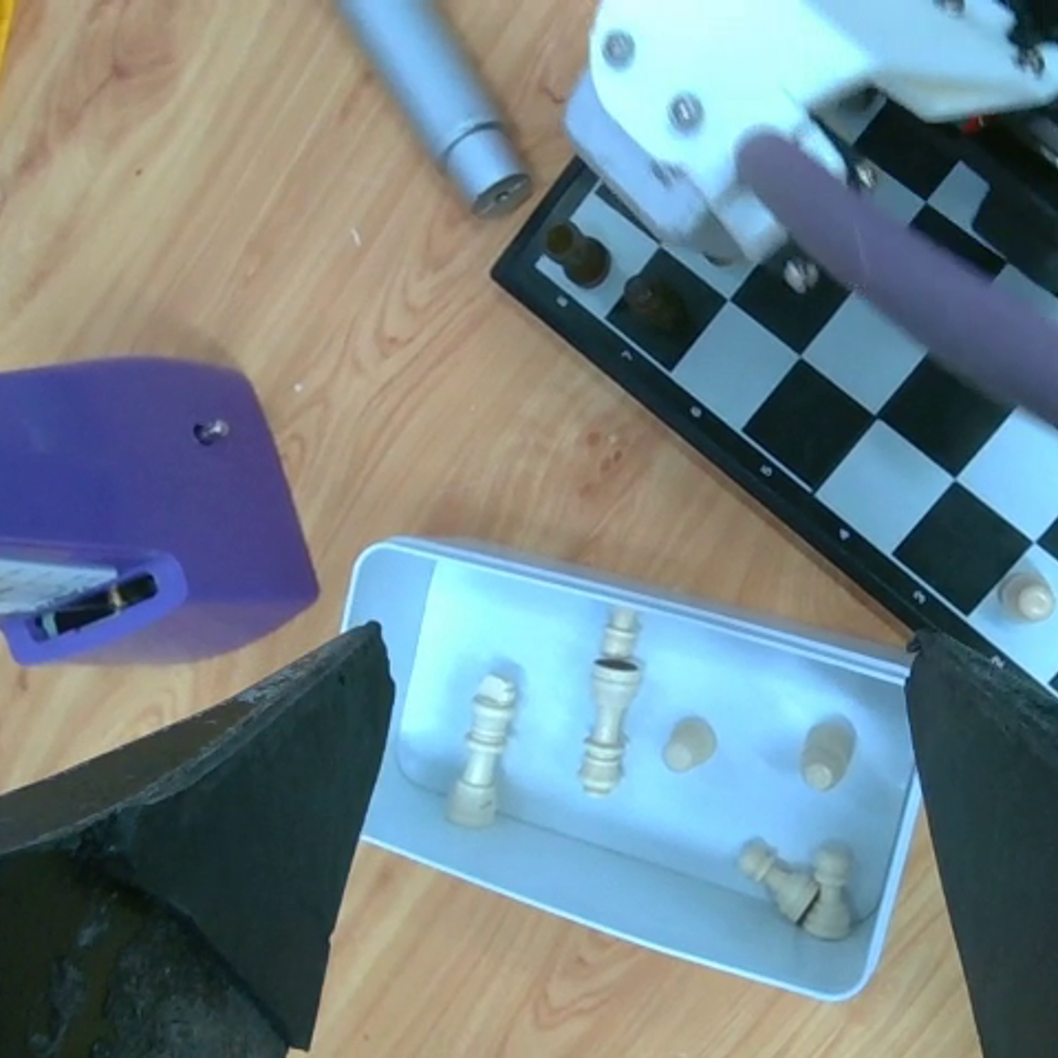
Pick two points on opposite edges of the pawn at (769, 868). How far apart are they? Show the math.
Physical span ≈ 2.9 cm
Edge pixels: (746, 845), (808, 907)
Span in pixels = √((808 − 746)² + (907 − 845)²) = 88 px
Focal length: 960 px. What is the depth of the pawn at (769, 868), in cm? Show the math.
Distance from the camera = focal length × physical span / span in pixels = 960 × 2.9 / 88 = 31.6 cm
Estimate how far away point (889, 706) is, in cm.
32.6
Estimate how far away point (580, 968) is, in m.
0.355
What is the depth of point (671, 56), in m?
0.157
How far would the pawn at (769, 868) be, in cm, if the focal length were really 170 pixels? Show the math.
Distance from the camera = focal length × physical span / span in pixels = 170 × 2.9 / 88 = 5.6 cm
